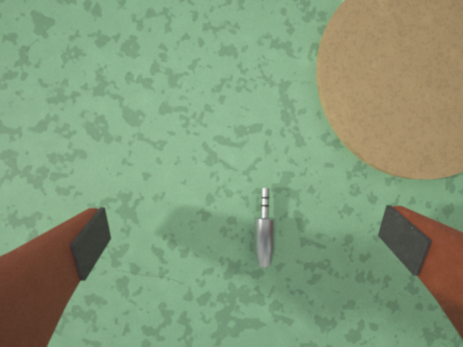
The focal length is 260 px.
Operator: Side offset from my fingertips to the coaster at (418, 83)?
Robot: Right by 0.086 m.
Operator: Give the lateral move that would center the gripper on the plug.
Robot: Right by 0.009 m.
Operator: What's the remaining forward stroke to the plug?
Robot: Roughly 0.005 m.
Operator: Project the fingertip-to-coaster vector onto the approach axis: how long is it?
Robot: Roughly 0.043 m.
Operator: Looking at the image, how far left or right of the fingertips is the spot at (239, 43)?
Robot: Left by 0.001 m.
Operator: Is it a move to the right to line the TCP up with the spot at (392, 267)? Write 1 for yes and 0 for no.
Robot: 1
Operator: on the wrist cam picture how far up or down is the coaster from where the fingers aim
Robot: Up by 0.049 m.
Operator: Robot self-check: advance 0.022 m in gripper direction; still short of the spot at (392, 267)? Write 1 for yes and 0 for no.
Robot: 0
